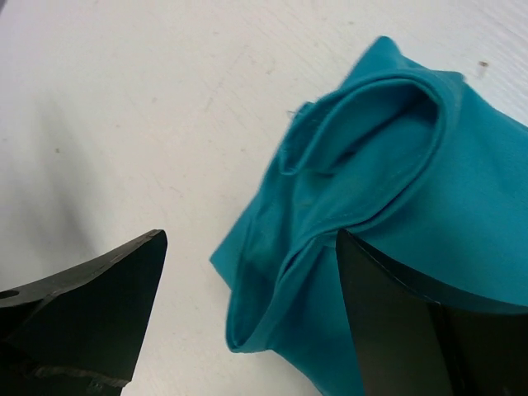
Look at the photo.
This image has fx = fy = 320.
Tell me which way, left or right, the TCP should go for the teal soft fabric t-shirt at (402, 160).
[a] left
[b] right
[b]
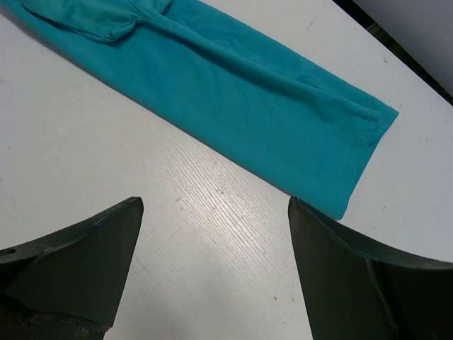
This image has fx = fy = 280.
Tell me which way, left or right, the TCP should go for the teal soft fabric t-shirt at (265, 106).
[a] right
[b] left
[a]
